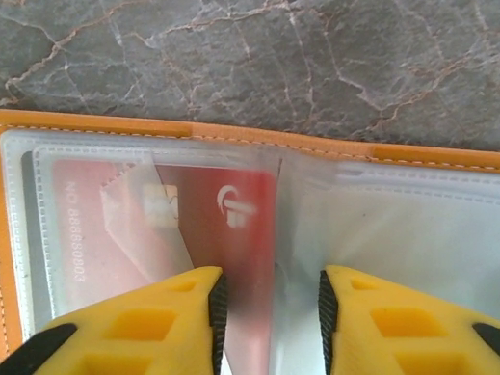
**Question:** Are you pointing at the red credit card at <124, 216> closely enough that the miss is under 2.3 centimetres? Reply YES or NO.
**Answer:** NO

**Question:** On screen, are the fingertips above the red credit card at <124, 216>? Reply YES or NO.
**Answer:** NO

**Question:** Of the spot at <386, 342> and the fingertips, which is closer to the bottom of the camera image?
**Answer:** the spot at <386, 342>

